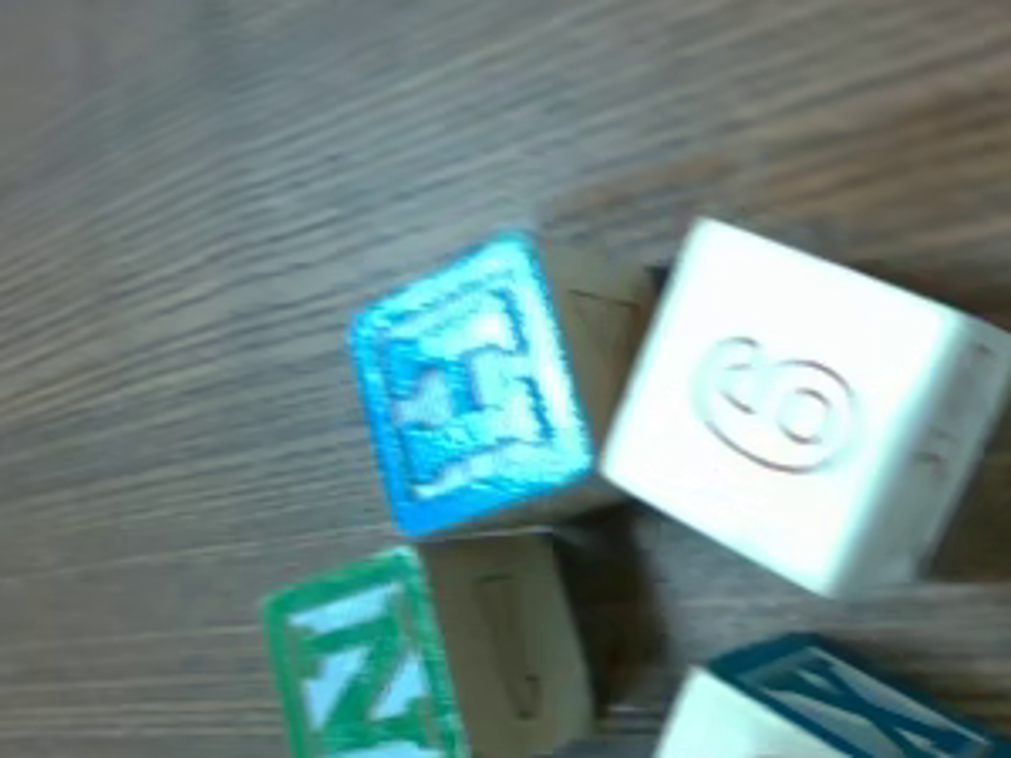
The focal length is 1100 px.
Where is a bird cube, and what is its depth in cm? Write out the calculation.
Pixel: (817, 385)
Edges: (745, 554), (864, 279)
Apparent size = sqrt((864 - 745)^2 + (554 - 279)^2) = 300 px
Real size: about 2.9 cm
Distance = focal length * real size / apparent size = 1100 * 2.9 / 300 = 10.6 cm
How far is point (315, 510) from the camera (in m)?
0.19
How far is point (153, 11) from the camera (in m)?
0.21
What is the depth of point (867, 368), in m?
0.10
